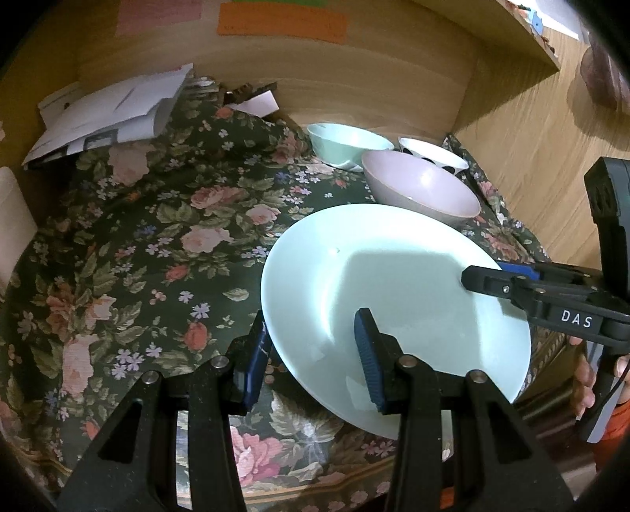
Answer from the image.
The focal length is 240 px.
What's the as-the-crow-flies distance from the point at 247,105 to the point at 152,374? (Unit: inches)
=> about 13 inches
Quick one: depth of the point at 451,175? (Unit: inches)
=> about 12 inches
Depth of the point at 176,336 from the viewer? (Unit: inches)
=> about 6 inches
Estimate the distance between the camera and the point at 455,301. (Unit: inches)
=> about 6 inches
What's the z-distance of the point at 143,253 from the camera? (Unit: inches)
=> about 7 inches
What's the distance between the point at 455,301 and the point at 176,336? (Unit: inches)
=> about 8 inches
Along the viewing direction, how far away is the point at 247,105? (Unit: inches)
=> about 11 inches
Given the point at 152,374 and the point at 191,205, return the one closer to the camera.
=> the point at 152,374
